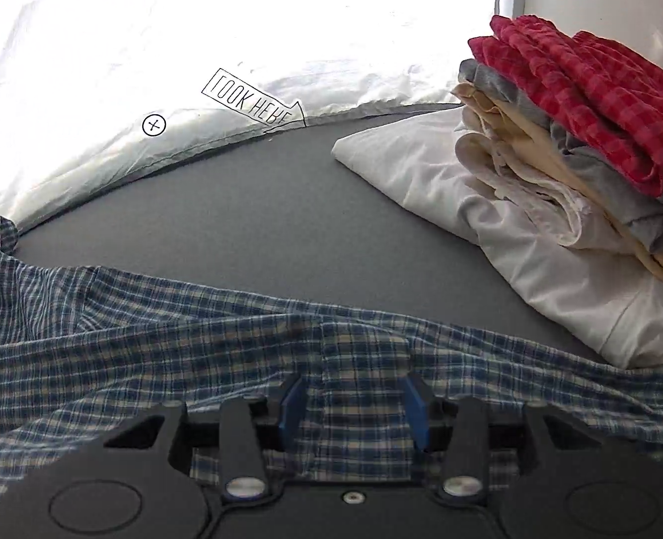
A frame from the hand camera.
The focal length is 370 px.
What is the depth value of the spot at (86,246) (metres)? Round it. 0.31 metres
how far away is the spot at (337,143) from the camera in this shot
Answer in metres. Round it. 0.37 metres
Estimate depth: the spot at (131,296). Answer in metres. Round it. 0.25 metres
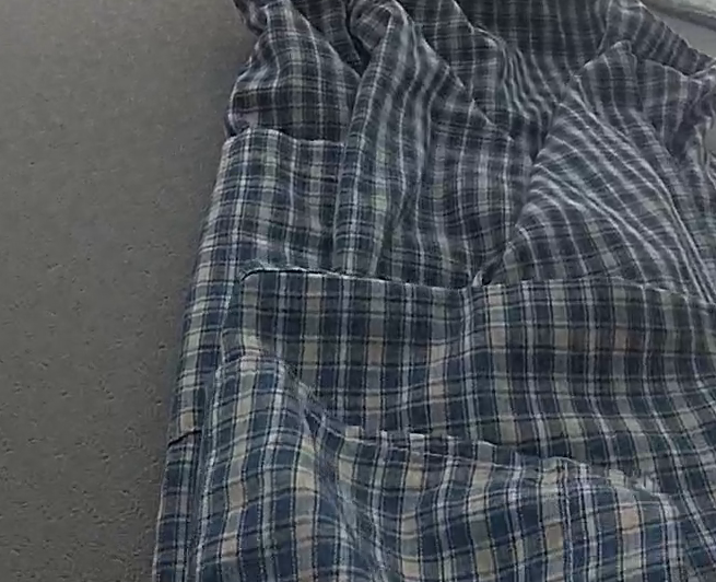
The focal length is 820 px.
What is the depth value of the spot at (323,313) (metres)? Round it. 0.23 metres
how far away is the spot at (511,179) from the camera in this shot
Answer in metres. Round it. 0.30 metres
Estimate depth: the spot at (624,395). Answer in metres. Round it. 0.22 metres
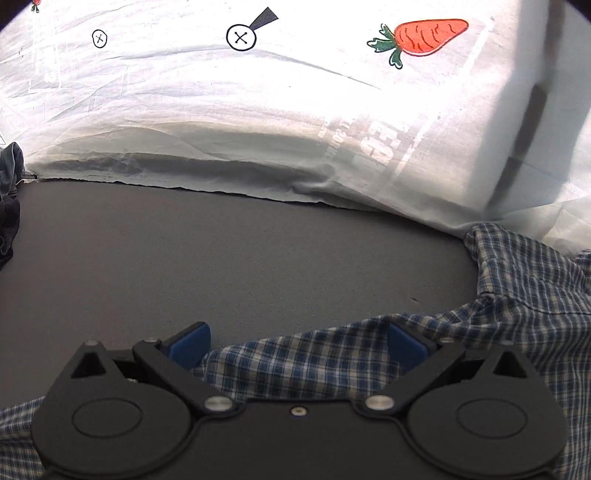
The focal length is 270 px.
What is the depth value of the spot at (508,235) (metres)? Round it. 0.17 metres
how far away is the spot at (101,141) from the camera in this shot
Answer in metres. Round it. 0.28 metres
Estimate depth: the spot at (180,283). Answer in metres. Round it. 0.18 metres
